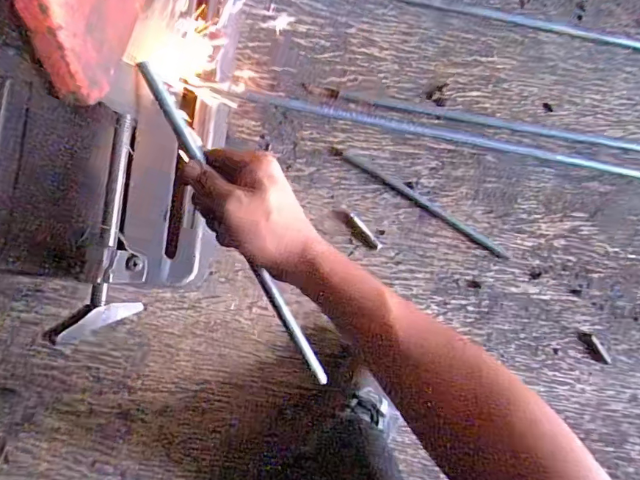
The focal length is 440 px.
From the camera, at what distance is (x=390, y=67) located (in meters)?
0.63

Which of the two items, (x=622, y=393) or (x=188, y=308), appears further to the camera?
(x=622, y=393)

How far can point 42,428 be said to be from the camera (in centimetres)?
53.4

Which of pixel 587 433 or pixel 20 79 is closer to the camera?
pixel 20 79

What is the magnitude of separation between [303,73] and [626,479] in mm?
729

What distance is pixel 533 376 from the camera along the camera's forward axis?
2.065ft

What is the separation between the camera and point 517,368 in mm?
626

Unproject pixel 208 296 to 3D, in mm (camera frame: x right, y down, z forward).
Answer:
(-144, 73, 573)

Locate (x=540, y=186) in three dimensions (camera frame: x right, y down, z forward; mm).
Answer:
(319, -78, 644)

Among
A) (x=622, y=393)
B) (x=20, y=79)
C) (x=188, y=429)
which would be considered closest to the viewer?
(x=20, y=79)

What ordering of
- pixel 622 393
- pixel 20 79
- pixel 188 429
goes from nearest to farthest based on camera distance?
pixel 20 79
pixel 188 429
pixel 622 393

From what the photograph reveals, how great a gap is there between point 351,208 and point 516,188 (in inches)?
9.56

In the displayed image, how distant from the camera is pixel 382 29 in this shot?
2.075 feet

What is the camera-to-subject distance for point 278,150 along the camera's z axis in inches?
23.45

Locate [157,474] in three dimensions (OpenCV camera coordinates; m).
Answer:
(-0.202, 0.291, 0.553)

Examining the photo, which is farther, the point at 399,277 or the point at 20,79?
the point at 399,277

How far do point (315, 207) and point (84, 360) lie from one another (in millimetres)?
346

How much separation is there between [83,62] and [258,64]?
1.426ft

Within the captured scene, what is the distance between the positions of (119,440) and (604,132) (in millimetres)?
797

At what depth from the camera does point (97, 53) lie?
20.3 centimetres

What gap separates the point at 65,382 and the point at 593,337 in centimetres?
71.1

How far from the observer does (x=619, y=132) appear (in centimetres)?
66.8

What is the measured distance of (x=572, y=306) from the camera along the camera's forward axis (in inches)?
25.15
